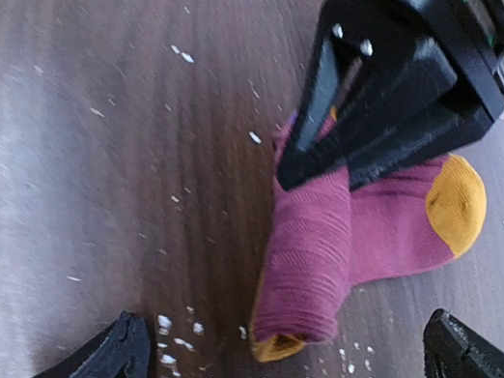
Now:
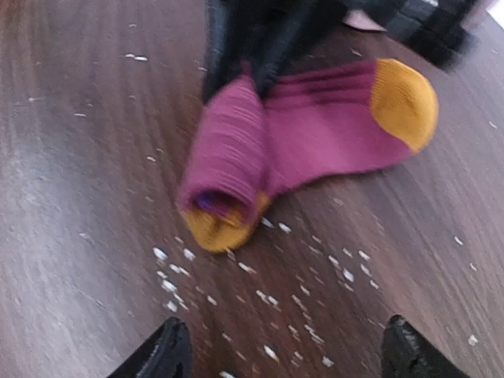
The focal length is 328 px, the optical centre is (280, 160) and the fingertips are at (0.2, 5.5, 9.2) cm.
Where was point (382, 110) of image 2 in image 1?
[435, 206]
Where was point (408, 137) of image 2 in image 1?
[452, 242]
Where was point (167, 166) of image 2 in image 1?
[192, 215]
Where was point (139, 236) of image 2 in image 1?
[144, 297]
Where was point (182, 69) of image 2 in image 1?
[233, 87]
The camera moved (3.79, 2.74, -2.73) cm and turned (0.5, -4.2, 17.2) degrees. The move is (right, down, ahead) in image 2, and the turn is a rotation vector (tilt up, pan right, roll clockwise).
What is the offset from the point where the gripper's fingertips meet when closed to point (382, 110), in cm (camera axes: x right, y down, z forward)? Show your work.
Same point in image 1: (435, 206)
Lens distortion: too large to triangulate
Depth ≈ 20.1 cm
Right of the camera ≈ 6.6 cm
Down from the camera ≈ -3.1 cm
From the fingertips = (right, down, depth) − fingertips = (6.6, -3.1, 20.1) − (0.2, 5.5, 9.2) = (6.4, -8.6, 10.9) cm
If I closed now, would that point be between the fingertips? no
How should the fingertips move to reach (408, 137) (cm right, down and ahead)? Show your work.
Same point in image 1: (452, 242)
Lens distortion: too large to triangulate
Depth ≈ 19.7 cm
Right of the camera ≈ 8.2 cm
Down from the camera ≈ -1.4 cm
From the fingertips = (right, down, depth) − fingertips = (8.2, -1.4, 19.7) − (0.2, 5.5, 9.2) = (8.0, -6.9, 10.5) cm
If I closed now, would that point be between the fingertips? no
